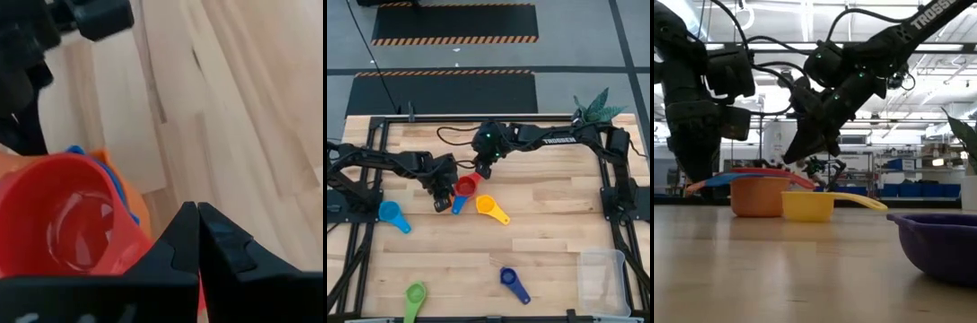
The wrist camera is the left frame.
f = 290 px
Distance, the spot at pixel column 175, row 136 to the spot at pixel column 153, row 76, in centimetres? Roughly 6.3 cm in a straight line.
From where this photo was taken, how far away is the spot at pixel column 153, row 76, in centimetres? The depth is 25.2 cm.
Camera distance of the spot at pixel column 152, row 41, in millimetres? About 267 mm.
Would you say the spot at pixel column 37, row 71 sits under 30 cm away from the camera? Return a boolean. True
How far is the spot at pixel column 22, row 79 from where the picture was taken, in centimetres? Depth: 11.6 cm.
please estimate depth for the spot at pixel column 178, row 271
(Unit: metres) It's about 0.058 m away.
